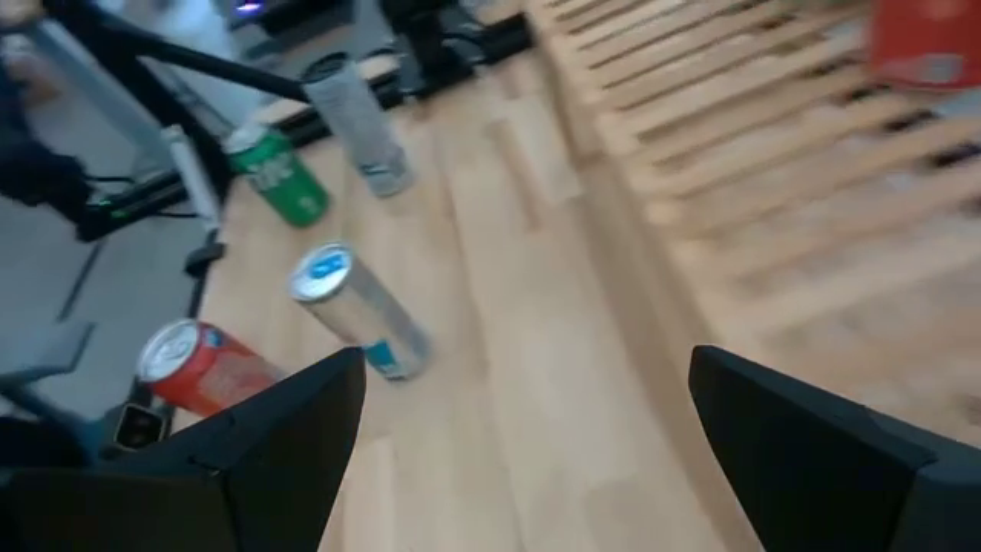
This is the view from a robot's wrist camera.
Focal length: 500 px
### Is the green can located at (261, 152)'s width bigger than 100 mm?
No

### how long the silver can located at (334, 86) is? Use millimetres. A rough figure will do.
160

### how wide would u say the silver can located at (334, 86) is
Use millimetres. A rough figure will do.
56

### what is distance of the silver can located at (334, 86) to the camera
Use millimetres. A rough figure will do.
494

